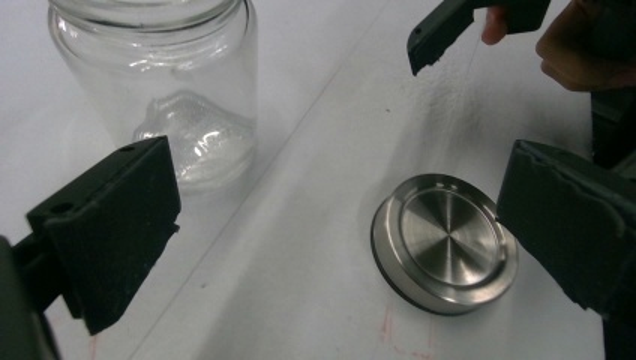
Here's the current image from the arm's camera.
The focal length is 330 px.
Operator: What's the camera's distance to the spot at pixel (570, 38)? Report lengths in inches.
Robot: Estimated at 7 inches.
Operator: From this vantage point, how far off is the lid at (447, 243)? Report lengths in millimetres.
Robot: Estimated at 164 millimetres.
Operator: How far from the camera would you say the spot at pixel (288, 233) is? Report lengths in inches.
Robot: Looks like 7 inches.
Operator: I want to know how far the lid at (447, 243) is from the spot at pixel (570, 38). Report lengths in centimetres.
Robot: Looks like 14 centimetres.
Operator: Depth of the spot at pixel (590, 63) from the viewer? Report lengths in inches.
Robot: The depth is 7 inches.
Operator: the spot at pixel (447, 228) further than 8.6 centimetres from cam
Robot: yes
